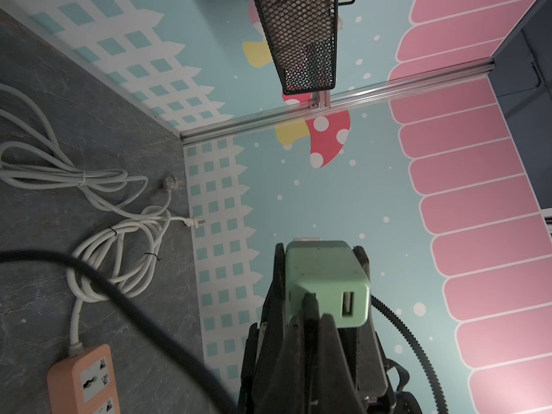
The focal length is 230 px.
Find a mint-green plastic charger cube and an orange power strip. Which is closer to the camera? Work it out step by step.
Mint-green plastic charger cube: at (326, 283), depth ~ 11.1 cm
Orange power strip: at (83, 379), depth ~ 27.4 cm
Depths: 11.1 < 27.4
Closer: mint-green plastic charger cube
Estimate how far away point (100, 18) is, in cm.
37.4
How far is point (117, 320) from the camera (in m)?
0.36
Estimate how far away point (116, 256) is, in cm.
36.7
